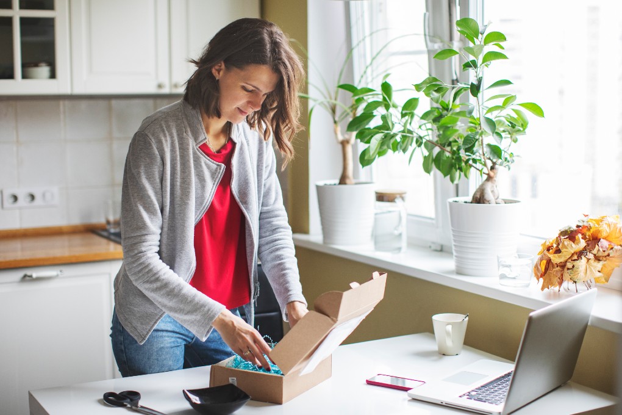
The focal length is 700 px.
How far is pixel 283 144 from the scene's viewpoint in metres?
1.81

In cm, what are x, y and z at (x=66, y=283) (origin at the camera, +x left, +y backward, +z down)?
(89, -254, 28)

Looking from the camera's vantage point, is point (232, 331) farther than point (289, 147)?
No

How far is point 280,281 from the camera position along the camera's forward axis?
1.79m

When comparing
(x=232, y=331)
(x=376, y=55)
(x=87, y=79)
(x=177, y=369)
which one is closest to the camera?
(x=232, y=331)

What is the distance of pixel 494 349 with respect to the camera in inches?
71.9

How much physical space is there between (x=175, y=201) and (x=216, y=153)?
18 centimetres

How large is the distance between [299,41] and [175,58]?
522 millimetres

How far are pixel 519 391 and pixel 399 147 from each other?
0.90 m

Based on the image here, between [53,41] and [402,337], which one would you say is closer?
[402,337]

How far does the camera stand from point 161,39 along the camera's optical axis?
2861 millimetres

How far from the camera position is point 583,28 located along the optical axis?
183 cm

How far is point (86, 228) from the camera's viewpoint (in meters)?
3.14

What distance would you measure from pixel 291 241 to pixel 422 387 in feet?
1.90

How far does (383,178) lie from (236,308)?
3.51 ft

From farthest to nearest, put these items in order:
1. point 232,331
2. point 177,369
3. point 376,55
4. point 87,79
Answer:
point 87,79 > point 376,55 > point 177,369 > point 232,331

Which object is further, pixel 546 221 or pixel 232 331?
pixel 546 221

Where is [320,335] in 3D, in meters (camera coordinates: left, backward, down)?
(-0.02, -1.33, 0.24)

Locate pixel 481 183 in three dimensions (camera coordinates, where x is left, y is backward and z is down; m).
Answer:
(-0.49, -2.02, -0.07)

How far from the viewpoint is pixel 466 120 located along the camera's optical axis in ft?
7.18

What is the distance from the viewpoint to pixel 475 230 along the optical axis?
1.87m

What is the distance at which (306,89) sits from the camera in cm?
277

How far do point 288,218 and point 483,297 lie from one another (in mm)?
1233
